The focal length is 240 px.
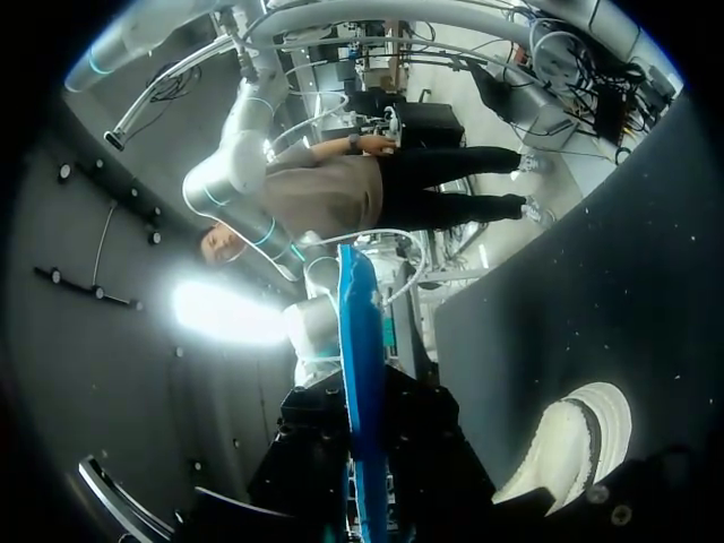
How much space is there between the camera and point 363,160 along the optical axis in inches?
36.09

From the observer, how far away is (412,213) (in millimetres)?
1037

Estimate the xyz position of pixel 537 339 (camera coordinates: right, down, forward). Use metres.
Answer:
(0.197, 0.075, 0.206)

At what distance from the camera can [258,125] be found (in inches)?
20.28

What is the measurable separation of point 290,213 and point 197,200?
0.37m

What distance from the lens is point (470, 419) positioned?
436mm

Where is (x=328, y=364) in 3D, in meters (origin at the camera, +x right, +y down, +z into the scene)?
(-0.057, 0.161, 0.398)

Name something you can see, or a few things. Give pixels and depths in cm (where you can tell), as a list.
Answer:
- shoe (571, 439)
- insole (360, 375): 7.7 cm

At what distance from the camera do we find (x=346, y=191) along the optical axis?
869 millimetres

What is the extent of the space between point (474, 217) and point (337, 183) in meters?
0.72

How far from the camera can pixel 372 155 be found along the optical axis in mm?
949

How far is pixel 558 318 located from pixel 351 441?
21.8 centimetres

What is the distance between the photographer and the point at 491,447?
304mm

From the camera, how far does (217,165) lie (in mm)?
440

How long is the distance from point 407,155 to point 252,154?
0.72m

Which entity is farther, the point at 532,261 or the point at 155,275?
the point at 155,275

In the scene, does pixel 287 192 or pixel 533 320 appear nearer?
pixel 533 320

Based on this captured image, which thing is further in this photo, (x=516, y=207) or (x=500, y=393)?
(x=516, y=207)
